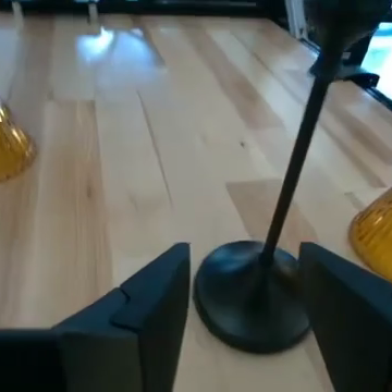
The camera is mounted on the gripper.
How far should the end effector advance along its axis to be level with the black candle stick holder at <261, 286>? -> 2.4 inches more.
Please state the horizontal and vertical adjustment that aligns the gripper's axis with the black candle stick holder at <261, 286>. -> Correction is 0.6 inches to the right and 1.9 inches down.
